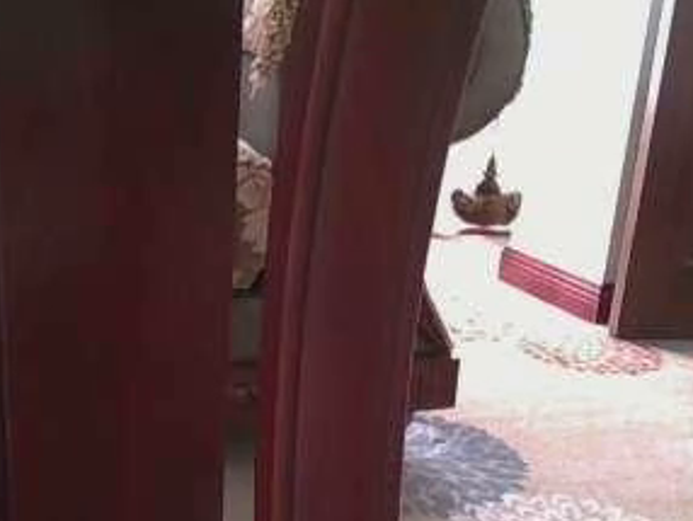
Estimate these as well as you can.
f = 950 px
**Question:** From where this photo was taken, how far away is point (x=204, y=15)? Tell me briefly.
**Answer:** In this image, the depth of point (x=204, y=15) is roughly 0.734 meters.

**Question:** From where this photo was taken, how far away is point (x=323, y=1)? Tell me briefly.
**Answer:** In this image, the depth of point (x=323, y=1) is roughly 0.368 meters.

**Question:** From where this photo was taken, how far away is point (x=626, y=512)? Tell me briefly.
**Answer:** In this image, the depth of point (x=626, y=512) is roughly 1.262 meters.

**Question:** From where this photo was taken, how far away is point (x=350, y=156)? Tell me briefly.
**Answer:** In this image, the depth of point (x=350, y=156) is roughly 0.399 meters.

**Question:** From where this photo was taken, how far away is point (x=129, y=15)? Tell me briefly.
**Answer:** In this image, the depth of point (x=129, y=15) is roughly 0.712 meters.

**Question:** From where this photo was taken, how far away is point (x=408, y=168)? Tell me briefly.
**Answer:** In this image, the depth of point (x=408, y=168) is roughly 0.409 meters.

